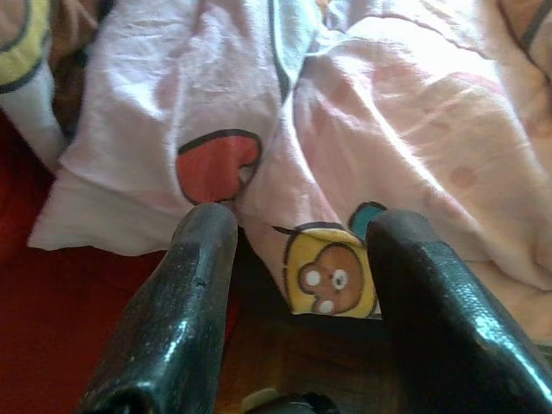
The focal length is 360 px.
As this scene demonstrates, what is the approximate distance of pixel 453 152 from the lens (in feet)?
0.710

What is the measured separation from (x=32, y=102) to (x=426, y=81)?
223 mm

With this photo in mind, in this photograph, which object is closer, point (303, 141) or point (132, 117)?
point (132, 117)

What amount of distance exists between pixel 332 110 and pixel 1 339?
24.7 cm

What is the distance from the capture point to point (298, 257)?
0.226m

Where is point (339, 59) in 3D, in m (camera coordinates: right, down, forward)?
(0.043, -0.101, 0.239)

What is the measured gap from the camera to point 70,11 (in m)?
0.175

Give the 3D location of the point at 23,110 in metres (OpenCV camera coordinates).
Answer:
(-0.120, -0.046, 0.165)

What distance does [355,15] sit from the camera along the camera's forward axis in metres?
0.266

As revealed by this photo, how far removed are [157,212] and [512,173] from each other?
0.699 ft

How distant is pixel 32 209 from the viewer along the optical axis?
0.662 ft

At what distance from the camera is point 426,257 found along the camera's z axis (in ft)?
0.229

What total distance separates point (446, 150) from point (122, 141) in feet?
0.617

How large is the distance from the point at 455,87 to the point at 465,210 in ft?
0.259

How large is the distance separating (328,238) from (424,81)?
0.119 metres

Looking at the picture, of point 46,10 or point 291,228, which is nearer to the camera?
point 46,10

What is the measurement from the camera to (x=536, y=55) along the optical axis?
0.787 feet

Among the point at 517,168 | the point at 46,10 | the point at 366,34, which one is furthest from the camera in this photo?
the point at 366,34

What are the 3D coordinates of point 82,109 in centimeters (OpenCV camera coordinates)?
(-9.8, -5.0, 17.7)

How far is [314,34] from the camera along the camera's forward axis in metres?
0.234

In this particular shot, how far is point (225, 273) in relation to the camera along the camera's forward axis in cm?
7.9

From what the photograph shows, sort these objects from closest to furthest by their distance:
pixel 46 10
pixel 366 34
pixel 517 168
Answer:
pixel 46 10, pixel 517 168, pixel 366 34

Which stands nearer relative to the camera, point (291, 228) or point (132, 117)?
point (132, 117)
